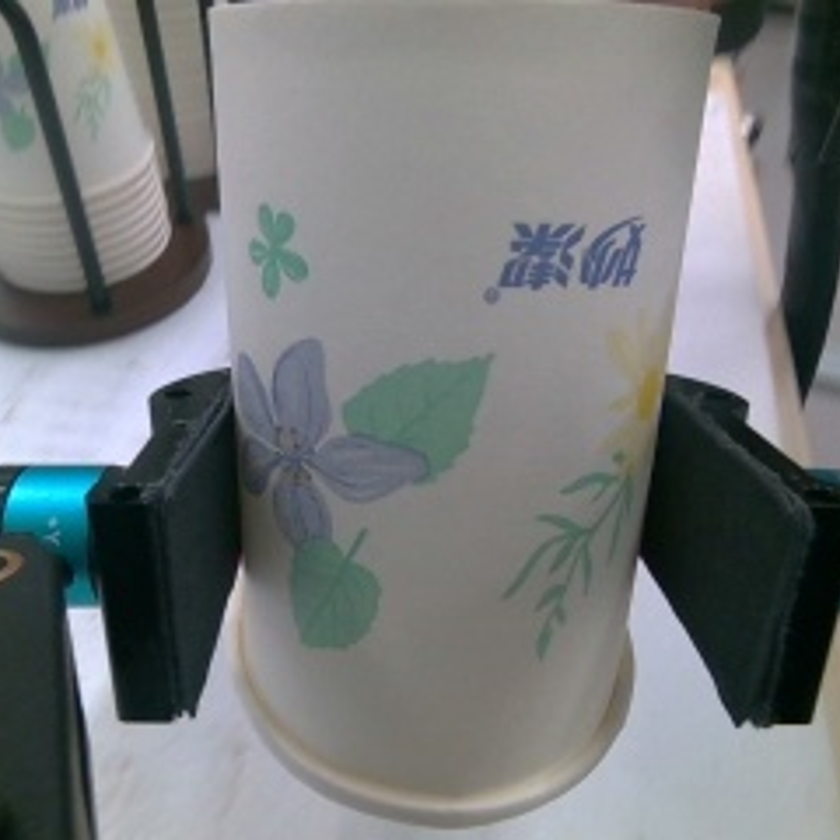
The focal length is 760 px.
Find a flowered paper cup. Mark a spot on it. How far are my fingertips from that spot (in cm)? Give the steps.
Where the fingertips would meet: pixel (436, 470), depth ≈ 11.4 cm
Flowered paper cup: pixel (442, 383), depth ≈ 7.3 cm
Ahead = object depth − fingertip depth = 7.3 − 11.4 = -4.1 cm
Right of the fingertips ≈ -0.3 cm
Down from the fingertips ≈ -1.1 cm
Straight-line distance = √(ahead² + right² + down²) = √((-4.1)² + (-0.3)² + (-1.1)²) = 4.3 cm
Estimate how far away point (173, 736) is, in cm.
18.9
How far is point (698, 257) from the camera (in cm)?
33.9
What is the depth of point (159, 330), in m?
0.30
